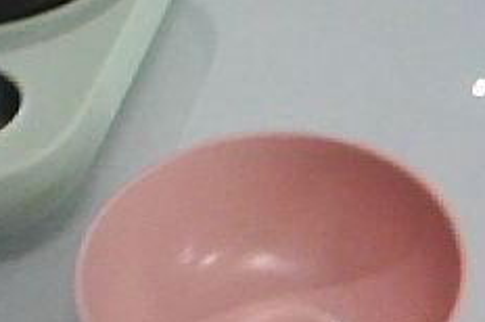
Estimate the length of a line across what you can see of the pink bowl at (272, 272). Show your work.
Physical size ≈ 13.7 cm
Opposite edges: (76, 290), (463, 258)
Size in the image = √((463 - 76)² + (290 - 258)²) = 388 px
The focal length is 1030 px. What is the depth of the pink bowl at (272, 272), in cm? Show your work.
Distance from the camera = focal length · physical size / size in the image = 1030 · 13.7 / 388 = 36.4 cm
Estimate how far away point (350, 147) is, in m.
0.396
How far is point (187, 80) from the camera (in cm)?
52.4
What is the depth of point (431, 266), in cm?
39.2
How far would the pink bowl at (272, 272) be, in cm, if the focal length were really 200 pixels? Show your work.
Distance from the camera = focal length · physical size / size in the image = 200 · 13.7 / 388 = 7.1 cm
